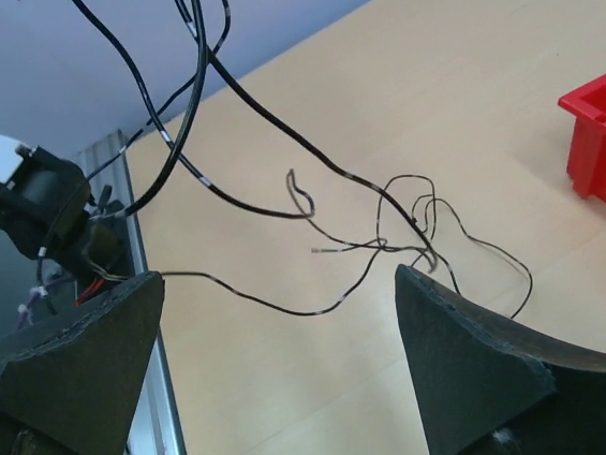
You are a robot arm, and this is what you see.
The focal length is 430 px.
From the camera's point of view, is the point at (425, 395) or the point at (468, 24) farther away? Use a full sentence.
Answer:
Checking the point at (468, 24) against the point at (425, 395), the farther from the camera turns out to be the point at (468, 24).
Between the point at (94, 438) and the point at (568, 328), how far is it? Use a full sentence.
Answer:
Taking depth into account, the point at (568, 328) and the point at (94, 438) are 294 millimeters apart.
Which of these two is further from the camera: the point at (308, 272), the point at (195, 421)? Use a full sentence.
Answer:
Checking the point at (308, 272) against the point at (195, 421), the farther from the camera turns out to be the point at (308, 272).
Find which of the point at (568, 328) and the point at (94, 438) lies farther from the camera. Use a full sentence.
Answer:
Of the point at (568, 328) and the point at (94, 438), the one with the larger depth is the point at (568, 328).
